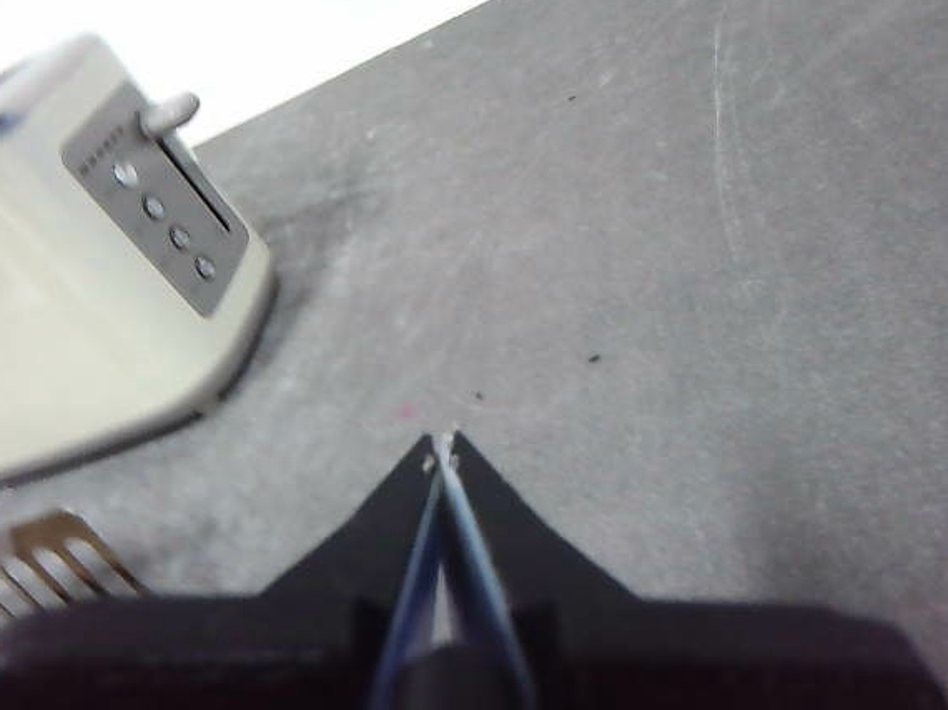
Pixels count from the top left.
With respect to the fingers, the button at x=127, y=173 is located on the left.
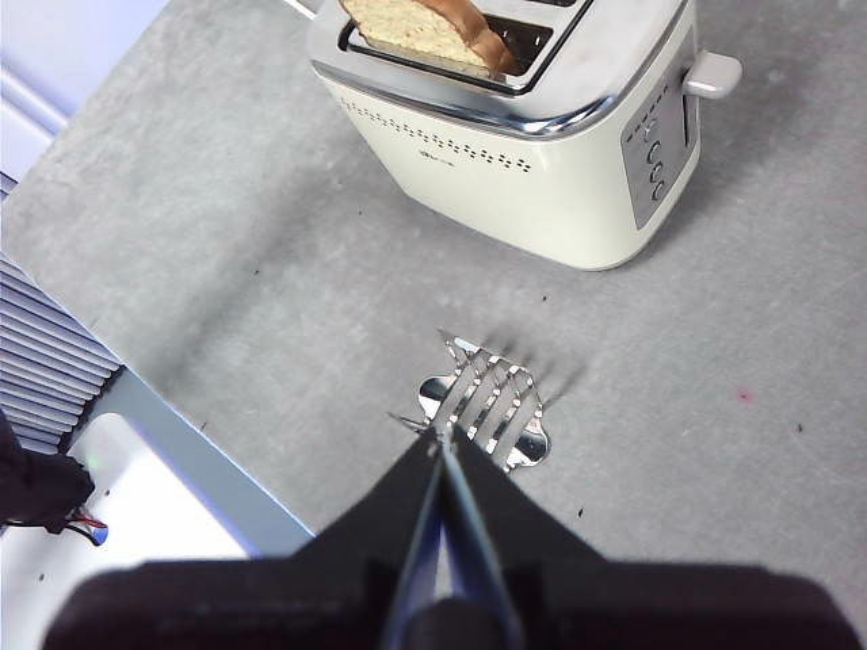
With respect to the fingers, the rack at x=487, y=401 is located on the right.
